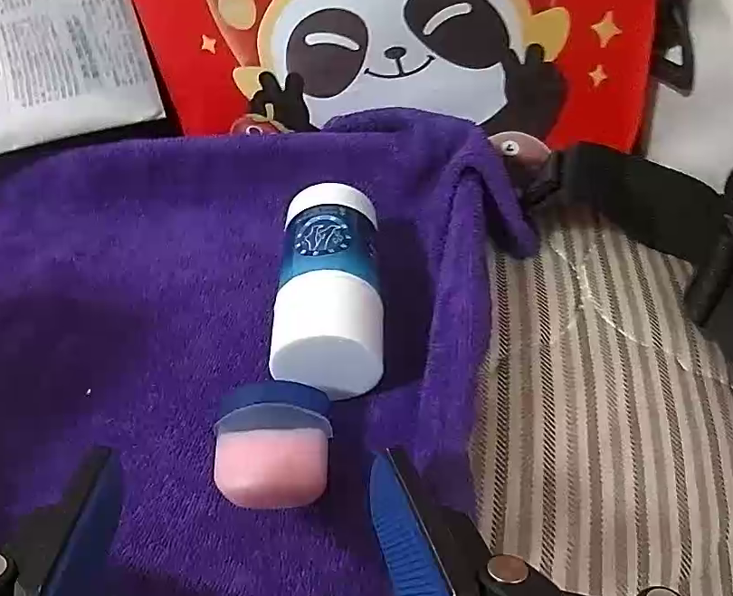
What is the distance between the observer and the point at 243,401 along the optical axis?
16.3 centimetres

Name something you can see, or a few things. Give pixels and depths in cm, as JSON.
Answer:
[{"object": "grey-and-white striped cover", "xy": [643, 517], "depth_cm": 15.0}, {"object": "purple towel", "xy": [146, 336], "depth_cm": 21.0}]

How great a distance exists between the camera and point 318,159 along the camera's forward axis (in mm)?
236

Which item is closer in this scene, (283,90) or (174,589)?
(174,589)

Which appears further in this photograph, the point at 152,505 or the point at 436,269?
the point at 436,269

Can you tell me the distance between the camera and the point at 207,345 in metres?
0.204

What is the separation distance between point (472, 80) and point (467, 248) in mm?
84

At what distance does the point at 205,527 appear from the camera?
0.510 feet

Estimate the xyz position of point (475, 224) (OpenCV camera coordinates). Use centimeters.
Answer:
(3.9, -2.6, 19.2)

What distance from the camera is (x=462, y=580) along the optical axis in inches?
2.97

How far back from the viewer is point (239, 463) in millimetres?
153

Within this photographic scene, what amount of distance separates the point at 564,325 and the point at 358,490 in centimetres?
10.0

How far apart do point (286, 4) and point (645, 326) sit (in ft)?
0.628

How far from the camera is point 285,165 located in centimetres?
24.1

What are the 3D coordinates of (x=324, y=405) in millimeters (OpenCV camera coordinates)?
(-12, 32, 165)

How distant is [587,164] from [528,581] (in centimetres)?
19.3

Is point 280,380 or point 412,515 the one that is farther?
point 280,380

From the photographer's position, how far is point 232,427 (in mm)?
160
